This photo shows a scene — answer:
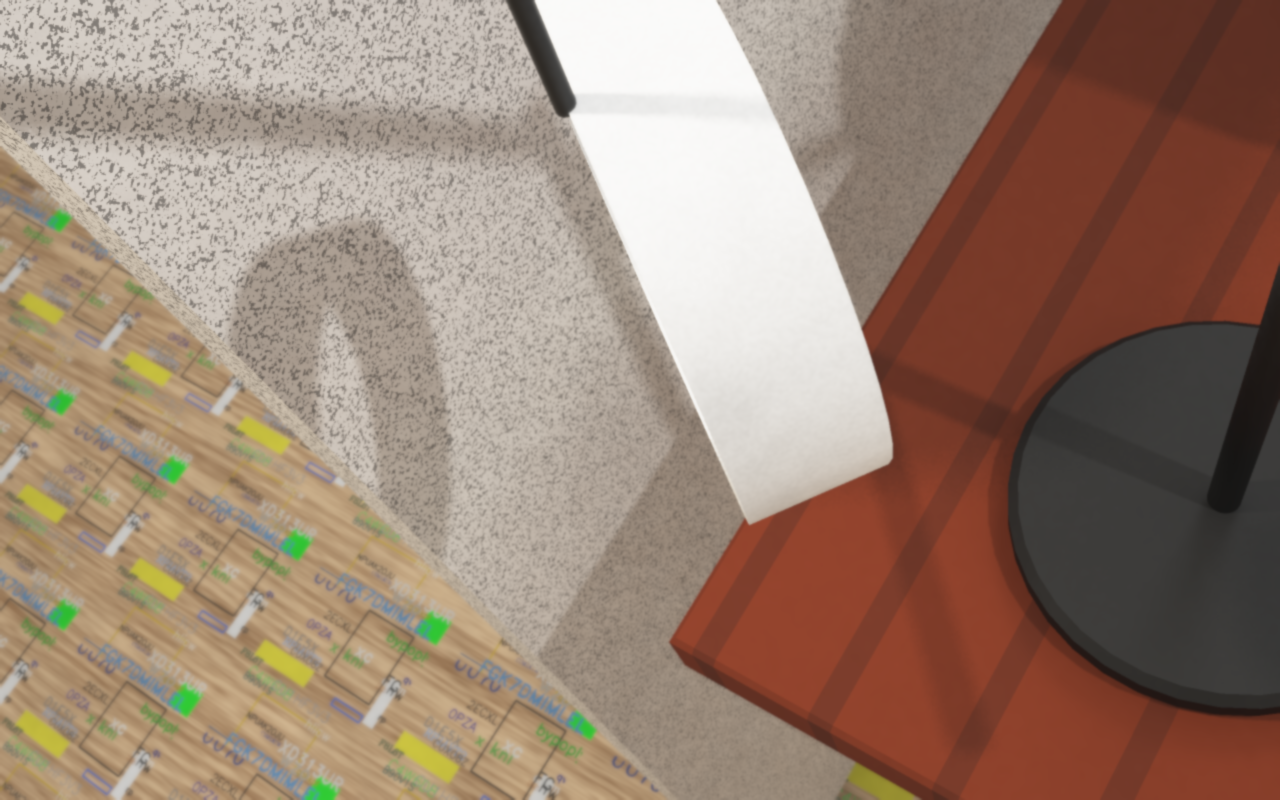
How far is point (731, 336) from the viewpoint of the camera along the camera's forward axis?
0.616 ft

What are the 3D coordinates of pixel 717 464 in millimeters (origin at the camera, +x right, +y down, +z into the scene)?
(38, 32, 708)

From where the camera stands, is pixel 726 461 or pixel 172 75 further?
pixel 172 75

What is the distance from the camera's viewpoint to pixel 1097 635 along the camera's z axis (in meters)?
0.405

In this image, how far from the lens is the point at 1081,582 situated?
0.413m

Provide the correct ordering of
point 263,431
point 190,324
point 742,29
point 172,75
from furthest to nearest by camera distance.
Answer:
point 263,431 > point 742,29 > point 190,324 > point 172,75

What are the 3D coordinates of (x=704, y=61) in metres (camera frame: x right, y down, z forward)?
(0.008, -0.044, 0.187)

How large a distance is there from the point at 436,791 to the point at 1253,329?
3.627ft

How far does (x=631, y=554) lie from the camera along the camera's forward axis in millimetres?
662

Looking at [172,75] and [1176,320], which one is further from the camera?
[1176,320]

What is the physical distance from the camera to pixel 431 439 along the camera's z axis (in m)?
0.476

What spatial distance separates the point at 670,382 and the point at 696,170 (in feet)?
1.434

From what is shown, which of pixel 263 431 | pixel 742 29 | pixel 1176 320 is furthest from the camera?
pixel 263 431

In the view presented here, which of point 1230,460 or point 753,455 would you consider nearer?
point 753,455

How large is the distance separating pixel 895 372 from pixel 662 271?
299 millimetres

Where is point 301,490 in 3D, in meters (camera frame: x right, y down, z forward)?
(-0.375, 0.100, 1.580)

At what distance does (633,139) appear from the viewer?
18.6cm

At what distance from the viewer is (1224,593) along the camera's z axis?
0.403m

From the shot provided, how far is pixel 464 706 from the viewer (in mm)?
1423

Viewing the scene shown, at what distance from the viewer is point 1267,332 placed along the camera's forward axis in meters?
0.324

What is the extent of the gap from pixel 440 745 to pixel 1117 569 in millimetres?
1093

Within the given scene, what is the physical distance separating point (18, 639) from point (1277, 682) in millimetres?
1479

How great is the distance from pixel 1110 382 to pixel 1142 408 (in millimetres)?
13
